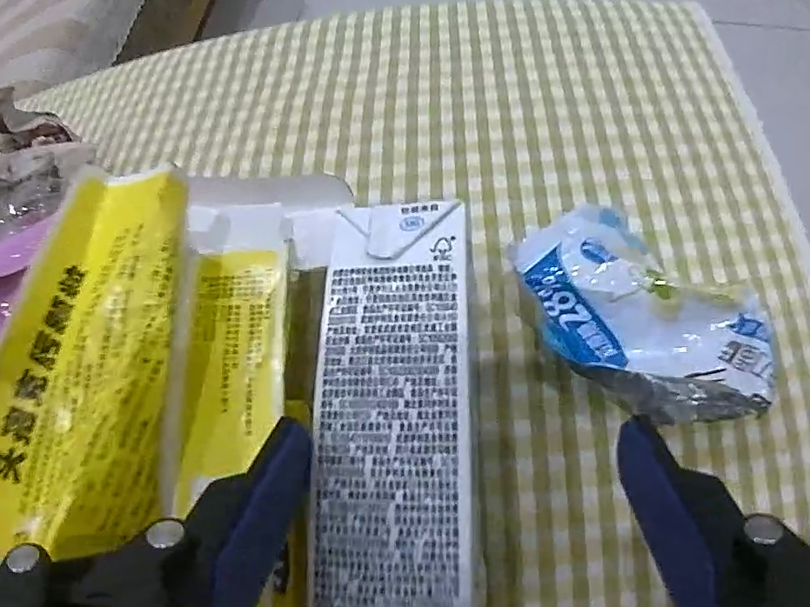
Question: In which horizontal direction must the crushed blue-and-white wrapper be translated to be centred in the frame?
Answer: Left.

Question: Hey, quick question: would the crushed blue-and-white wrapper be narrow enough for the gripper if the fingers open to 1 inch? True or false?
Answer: False.

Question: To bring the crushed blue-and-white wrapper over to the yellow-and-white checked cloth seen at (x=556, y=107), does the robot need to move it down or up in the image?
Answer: Up.

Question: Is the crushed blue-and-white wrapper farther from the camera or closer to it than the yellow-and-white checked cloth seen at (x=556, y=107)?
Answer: Closer.

